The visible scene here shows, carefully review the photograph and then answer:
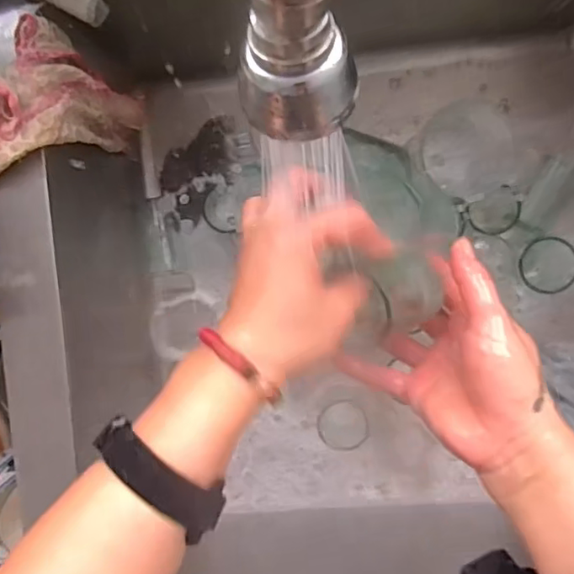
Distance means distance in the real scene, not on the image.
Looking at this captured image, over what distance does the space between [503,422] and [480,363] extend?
3.4 cm

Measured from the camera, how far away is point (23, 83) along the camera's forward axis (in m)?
0.404

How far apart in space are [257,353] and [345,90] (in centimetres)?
14.9

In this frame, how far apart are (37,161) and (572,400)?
56.6 cm

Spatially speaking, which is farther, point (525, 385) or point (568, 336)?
point (568, 336)

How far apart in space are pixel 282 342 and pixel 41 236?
9.11 inches

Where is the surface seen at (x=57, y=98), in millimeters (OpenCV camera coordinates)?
(-171, -141, 419)

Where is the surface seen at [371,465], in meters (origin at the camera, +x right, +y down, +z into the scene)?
(0.093, 0.198, 0.665)

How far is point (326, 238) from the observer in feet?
1.036

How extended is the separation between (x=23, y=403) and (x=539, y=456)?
35.1cm

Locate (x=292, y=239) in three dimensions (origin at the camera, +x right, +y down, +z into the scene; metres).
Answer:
(0.003, -0.025, 0.303)

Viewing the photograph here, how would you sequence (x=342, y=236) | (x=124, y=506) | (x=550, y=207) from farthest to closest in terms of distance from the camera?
(x=550, y=207), (x=342, y=236), (x=124, y=506)

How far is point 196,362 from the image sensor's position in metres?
0.318

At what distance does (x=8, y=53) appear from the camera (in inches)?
16.20

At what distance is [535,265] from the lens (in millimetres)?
634

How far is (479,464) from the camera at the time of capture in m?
0.339

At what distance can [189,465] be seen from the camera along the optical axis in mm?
290

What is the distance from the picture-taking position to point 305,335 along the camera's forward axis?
305 millimetres

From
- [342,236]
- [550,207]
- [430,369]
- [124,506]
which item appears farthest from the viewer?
[550,207]

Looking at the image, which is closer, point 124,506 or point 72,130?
point 124,506

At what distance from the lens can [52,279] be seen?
43.0 cm

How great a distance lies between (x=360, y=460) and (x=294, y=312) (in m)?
0.413

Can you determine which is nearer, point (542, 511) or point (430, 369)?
point (542, 511)
